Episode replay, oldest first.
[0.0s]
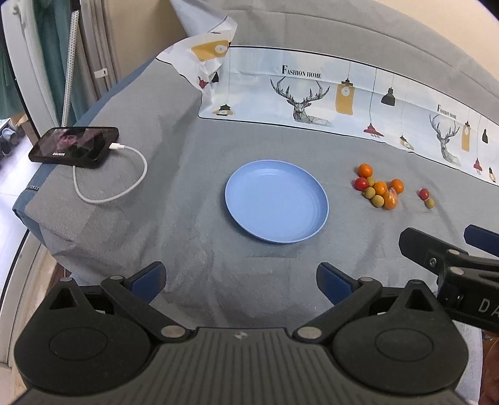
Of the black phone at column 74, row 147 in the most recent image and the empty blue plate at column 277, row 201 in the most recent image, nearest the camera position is the black phone.
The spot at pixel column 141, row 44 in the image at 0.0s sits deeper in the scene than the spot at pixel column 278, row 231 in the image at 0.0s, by 32.4 cm.
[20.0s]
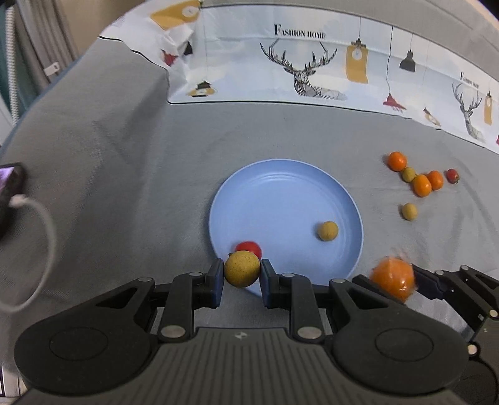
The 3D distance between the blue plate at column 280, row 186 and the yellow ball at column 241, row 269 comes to 21.1 cm.
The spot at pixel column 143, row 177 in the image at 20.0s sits 32.6 cm from the camera.
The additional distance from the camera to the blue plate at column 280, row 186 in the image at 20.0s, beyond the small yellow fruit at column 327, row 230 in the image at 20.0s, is 4.6 cm.
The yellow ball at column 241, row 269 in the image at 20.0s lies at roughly 12.9 cm from the camera.
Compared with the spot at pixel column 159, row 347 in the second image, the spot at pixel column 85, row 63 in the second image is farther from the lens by 18.7 cm.
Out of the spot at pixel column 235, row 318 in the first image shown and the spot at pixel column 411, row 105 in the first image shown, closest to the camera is the spot at pixel column 235, row 318 in the first image shown.
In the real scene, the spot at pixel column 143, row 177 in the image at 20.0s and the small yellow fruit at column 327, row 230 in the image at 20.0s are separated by 27.2 cm, point to point.
